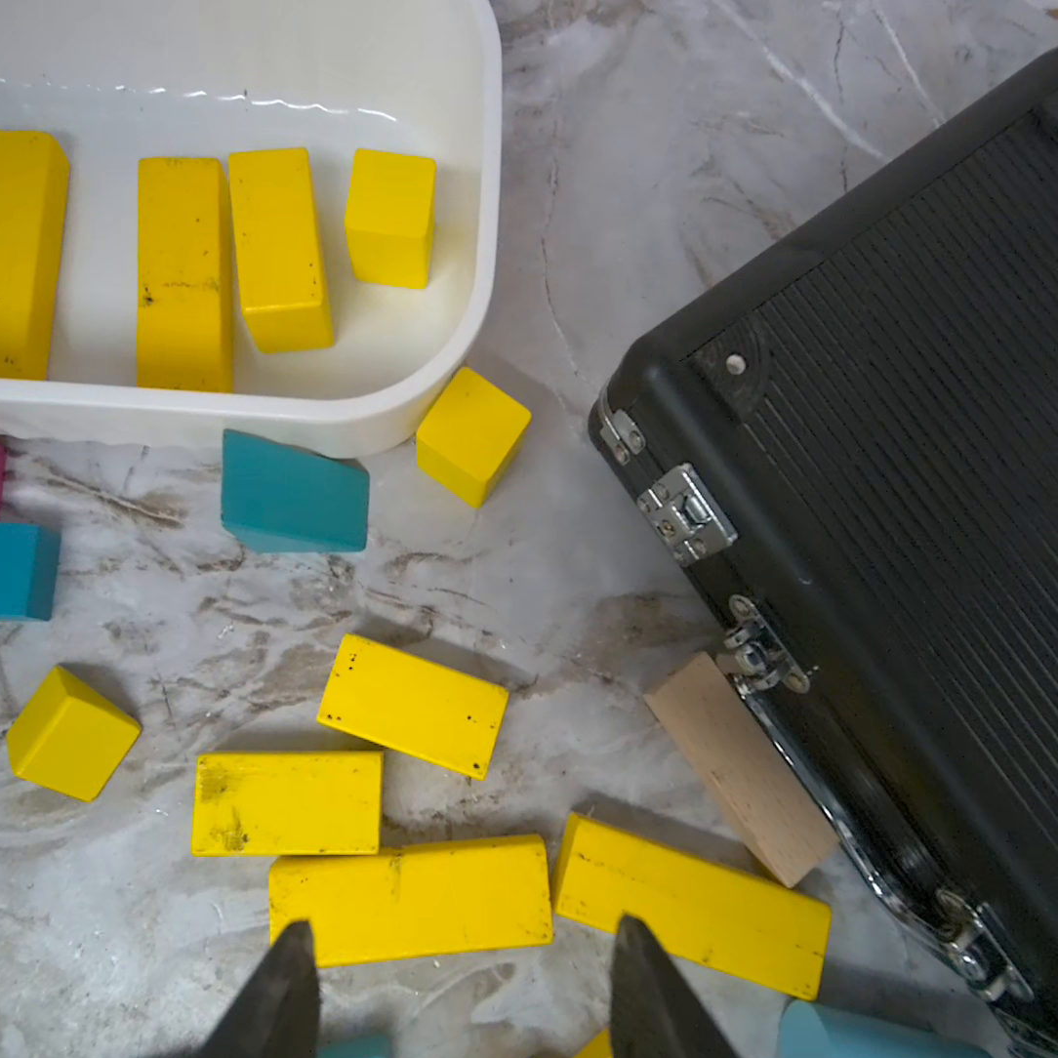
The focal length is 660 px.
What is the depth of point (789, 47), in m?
0.291
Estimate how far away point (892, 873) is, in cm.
22.6
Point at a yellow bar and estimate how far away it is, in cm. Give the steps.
Location: (409, 900)
Opposite edges: (270, 916), (549, 889)
Apparent size = √((549 − 270)² + (916 − 889)²) = 280 px
Actual size ≈ 9.0 cm
Distance from the camera = focal length × actual size ÷ apparent size = 660 × 9.0 ÷ 280 = 21.2 cm
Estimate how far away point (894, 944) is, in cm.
23.4
